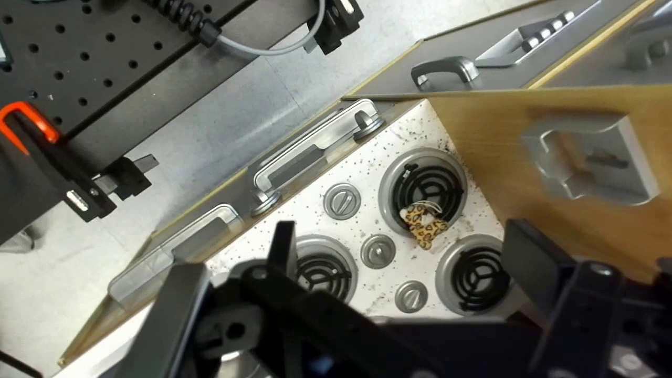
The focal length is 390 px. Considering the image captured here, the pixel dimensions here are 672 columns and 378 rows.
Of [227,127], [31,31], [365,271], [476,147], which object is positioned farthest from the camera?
[227,127]

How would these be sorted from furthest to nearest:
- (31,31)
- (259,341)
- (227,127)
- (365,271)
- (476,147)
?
(227,127), (476,147), (31,31), (365,271), (259,341)

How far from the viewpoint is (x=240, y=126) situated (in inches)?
39.96

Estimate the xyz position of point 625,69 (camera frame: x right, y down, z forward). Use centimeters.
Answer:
(20.7, -8.6, 27.6)

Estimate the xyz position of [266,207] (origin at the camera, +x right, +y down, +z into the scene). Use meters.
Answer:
(-0.098, 0.025, 0.544)

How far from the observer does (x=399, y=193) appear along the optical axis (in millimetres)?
547

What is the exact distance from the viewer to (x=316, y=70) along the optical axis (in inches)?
40.17

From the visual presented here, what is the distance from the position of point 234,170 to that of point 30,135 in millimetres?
738

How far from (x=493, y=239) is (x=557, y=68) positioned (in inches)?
12.88

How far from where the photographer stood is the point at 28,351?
103.7cm

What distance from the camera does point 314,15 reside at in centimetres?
32.7

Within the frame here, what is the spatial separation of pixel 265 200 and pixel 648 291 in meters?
0.48

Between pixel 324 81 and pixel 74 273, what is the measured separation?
0.83 metres

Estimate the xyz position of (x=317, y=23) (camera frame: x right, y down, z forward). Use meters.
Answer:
(-0.015, -0.139, 0.320)

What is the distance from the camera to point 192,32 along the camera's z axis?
0.29 meters

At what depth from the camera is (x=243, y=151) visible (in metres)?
1.03

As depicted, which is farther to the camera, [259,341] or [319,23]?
[319,23]

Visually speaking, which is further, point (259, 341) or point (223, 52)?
point (223, 52)

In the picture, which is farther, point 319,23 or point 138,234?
point 138,234

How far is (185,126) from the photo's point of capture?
987mm

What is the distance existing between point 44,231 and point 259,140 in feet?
1.92

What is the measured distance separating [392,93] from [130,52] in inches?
17.31

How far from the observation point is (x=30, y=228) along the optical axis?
3.167 feet
